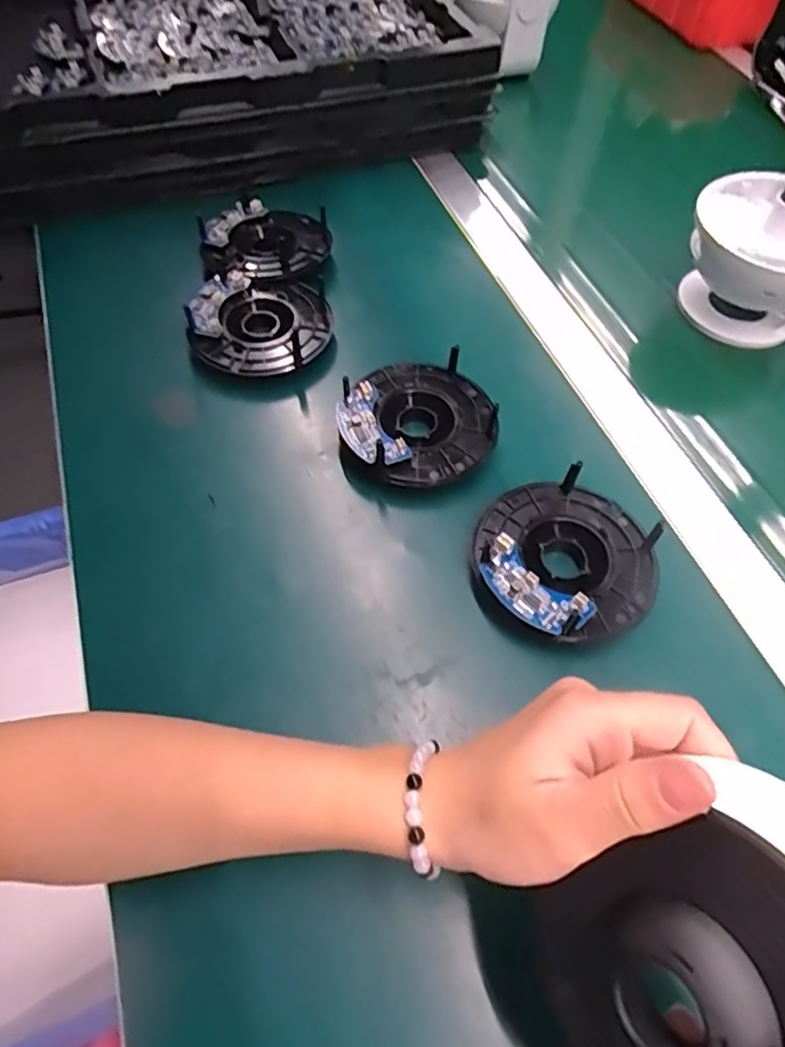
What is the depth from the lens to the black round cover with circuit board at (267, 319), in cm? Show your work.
Opposite edges: (187, 324), (333, 324)
Real size parallel to the image plane ~ 10.6 cm
Apparent size = 333 - 187 = 146 px
Focal length ~ 620 px
Depth = focal length * real size / apparent size = 620 * 10.6 / 146 = 45.0 cm
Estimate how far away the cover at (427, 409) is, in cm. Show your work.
Opposite edges: (336, 418), (498, 418)
Real size parallel to the image plane ~ 10.6 cm
Apparent size = 498 - 336 = 162 px
Depth = focal length * real size / apparent size = 620 * 10.6 / 162 = 40.6 cm
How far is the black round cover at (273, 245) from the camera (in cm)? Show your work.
Opposite edges: (200, 239), (332, 239)
Real size parallel to the image plane ~ 10.5 cm
Apparent size = 332 - 200 = 132 px
Depth = focal length * real size / apparent size = 620 * 10.5 / 132 = 49.3 cm
